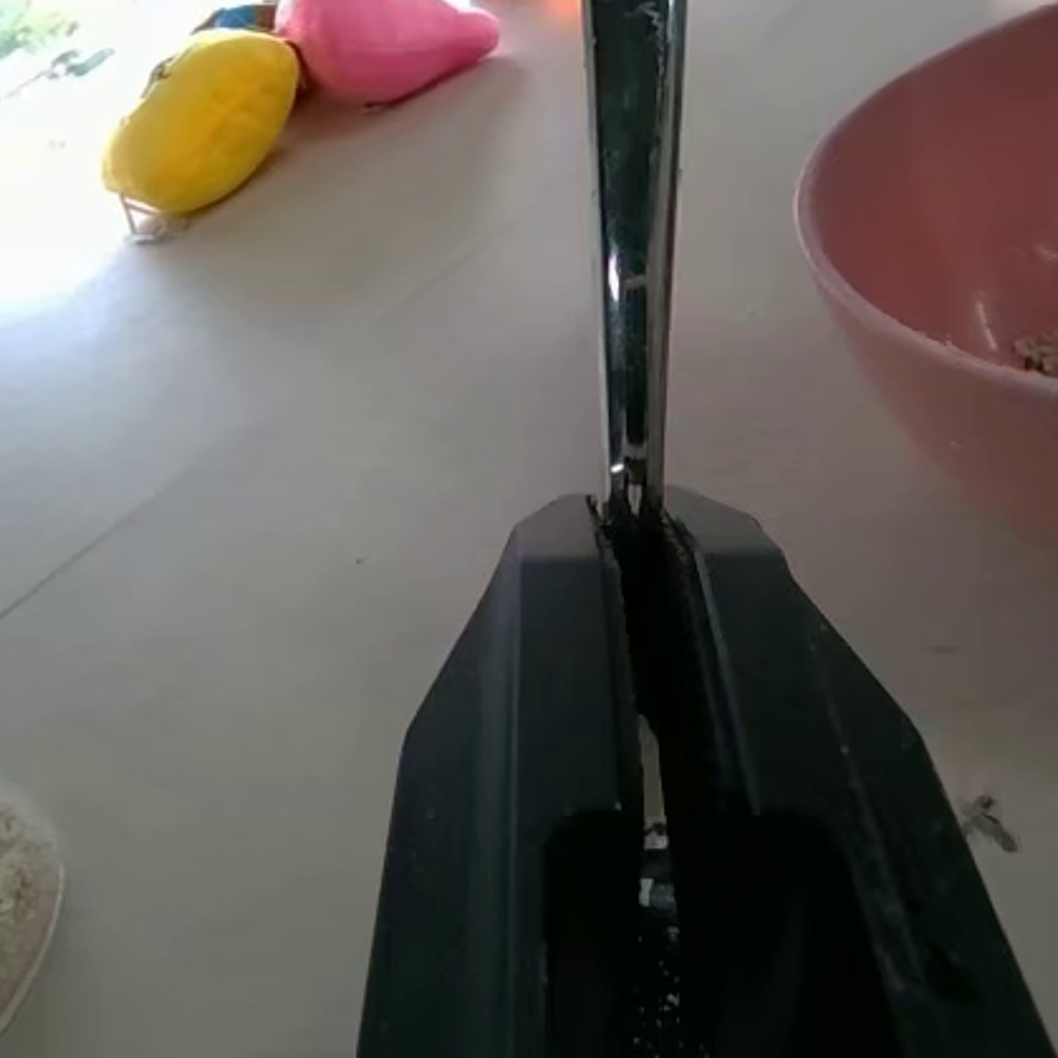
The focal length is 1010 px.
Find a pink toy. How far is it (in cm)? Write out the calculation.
Pixel: (374, 36)
Edges: (282, 1), (455, 72)
Span in the image = sqrt((455 - 282)^2 + (72 - 1)^2) = 187 px
Real span: about 8.4 cm
Depth = focal length * real span / span in the image = 1010 * 8.4 / 187 = 45.4 cm
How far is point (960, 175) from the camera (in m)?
0.185
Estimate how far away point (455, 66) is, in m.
0.451
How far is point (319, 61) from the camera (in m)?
0.447
